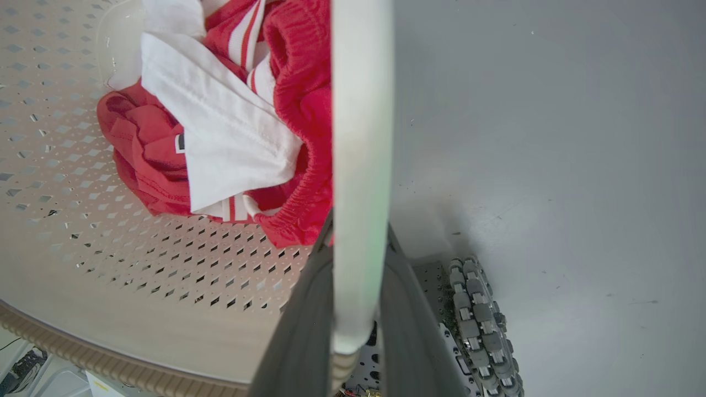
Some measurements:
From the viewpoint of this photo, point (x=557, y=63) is 24 cm away.
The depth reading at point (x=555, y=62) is 24 cm.
